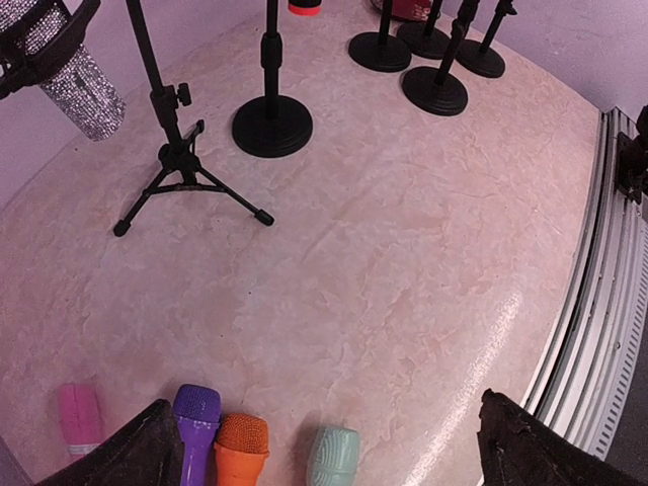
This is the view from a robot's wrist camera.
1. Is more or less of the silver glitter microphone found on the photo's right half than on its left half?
less
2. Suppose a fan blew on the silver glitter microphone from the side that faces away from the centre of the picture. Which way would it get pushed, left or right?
right
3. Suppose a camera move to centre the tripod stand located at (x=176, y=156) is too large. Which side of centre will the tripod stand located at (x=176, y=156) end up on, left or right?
right
